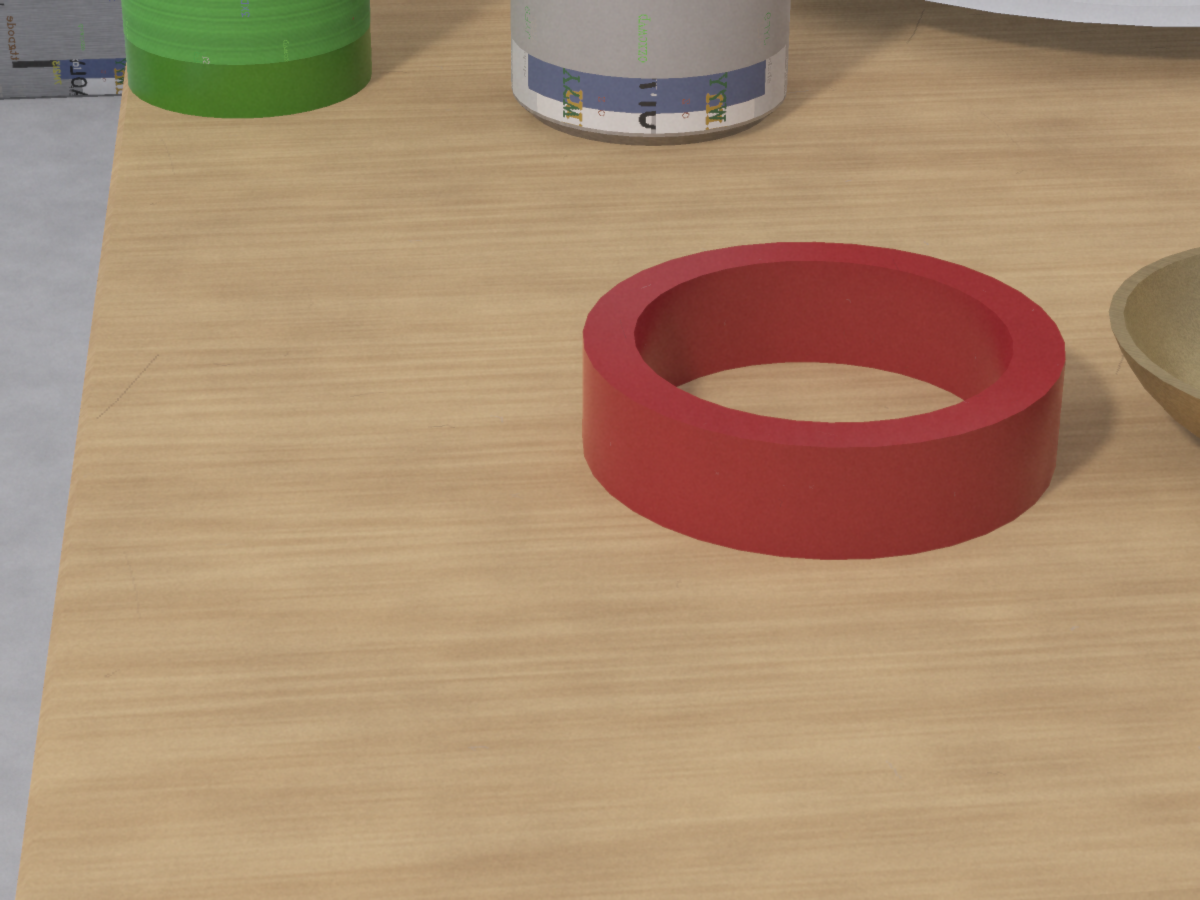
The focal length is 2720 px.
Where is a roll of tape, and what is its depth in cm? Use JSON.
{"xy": [813, 464], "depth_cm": 50.6}
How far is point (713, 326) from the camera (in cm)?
58.1
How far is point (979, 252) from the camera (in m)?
0.645
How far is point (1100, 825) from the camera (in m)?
0.439
